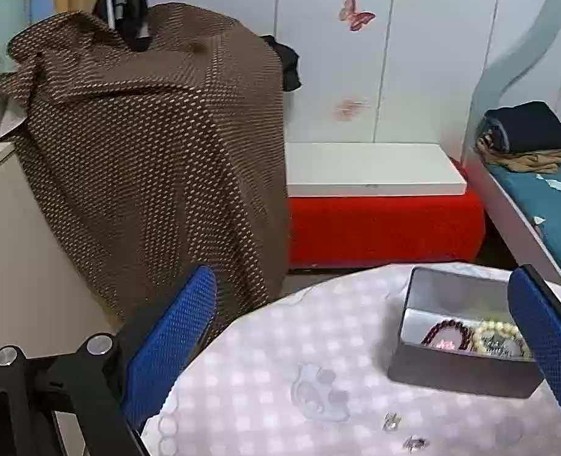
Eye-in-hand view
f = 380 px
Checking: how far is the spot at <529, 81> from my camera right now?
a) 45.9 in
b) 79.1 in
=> a)
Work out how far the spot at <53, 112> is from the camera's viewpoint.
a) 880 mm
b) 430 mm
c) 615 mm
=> c)
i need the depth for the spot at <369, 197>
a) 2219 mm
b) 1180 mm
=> b)
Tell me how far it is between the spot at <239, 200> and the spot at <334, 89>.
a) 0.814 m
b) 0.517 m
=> a)
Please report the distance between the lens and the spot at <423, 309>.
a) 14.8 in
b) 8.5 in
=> a)
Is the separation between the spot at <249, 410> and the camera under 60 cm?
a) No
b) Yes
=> b)
